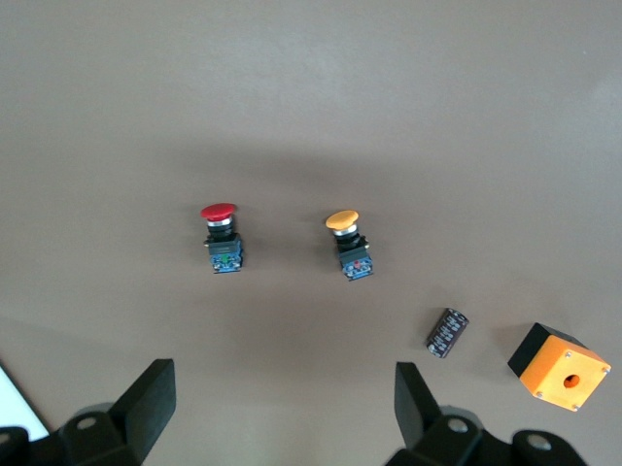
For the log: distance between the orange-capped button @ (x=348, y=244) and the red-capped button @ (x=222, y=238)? They're about 5.8 in apart.
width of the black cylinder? Roughly 1.2 in.
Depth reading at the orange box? Approximately 18.3 in.
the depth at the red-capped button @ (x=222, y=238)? 17.3 in from the camera.
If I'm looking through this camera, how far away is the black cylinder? The black cylinder sits about 19.3 in away.
